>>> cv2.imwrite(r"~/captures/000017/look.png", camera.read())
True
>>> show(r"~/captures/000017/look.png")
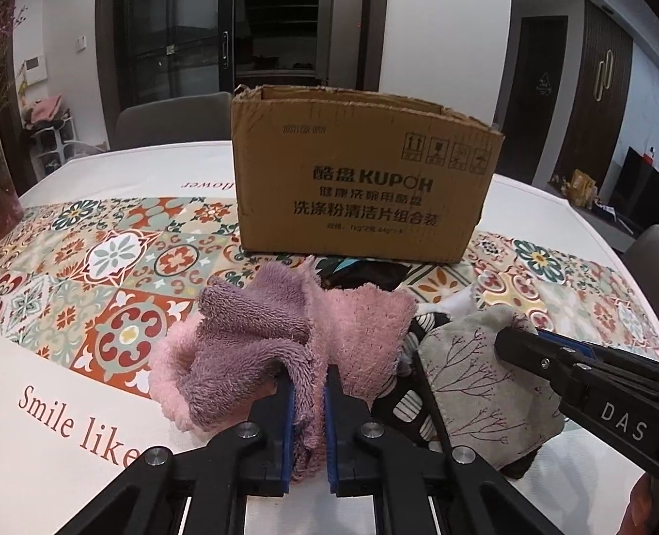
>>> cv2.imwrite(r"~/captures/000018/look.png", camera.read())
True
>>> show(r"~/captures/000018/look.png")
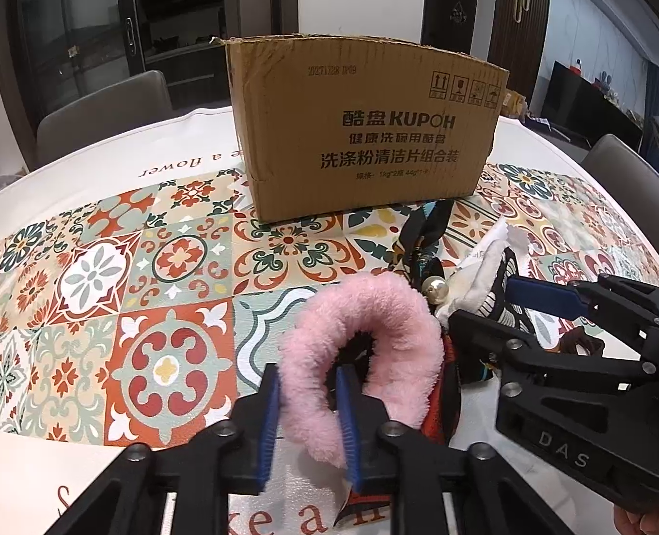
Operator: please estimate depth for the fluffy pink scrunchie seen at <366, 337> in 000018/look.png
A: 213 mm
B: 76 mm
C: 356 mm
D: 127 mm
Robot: D: 127 mm
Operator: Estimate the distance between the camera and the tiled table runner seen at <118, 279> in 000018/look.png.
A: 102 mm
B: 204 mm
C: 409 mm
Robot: B: 204 mm
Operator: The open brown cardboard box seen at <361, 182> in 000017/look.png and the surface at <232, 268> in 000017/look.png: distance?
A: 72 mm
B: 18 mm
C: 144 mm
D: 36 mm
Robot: C: 144 mm
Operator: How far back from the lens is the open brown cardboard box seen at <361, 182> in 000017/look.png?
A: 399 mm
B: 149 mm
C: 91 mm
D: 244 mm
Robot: D: 244 mm
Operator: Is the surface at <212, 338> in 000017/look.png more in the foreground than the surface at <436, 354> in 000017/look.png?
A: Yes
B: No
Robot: A: Yes
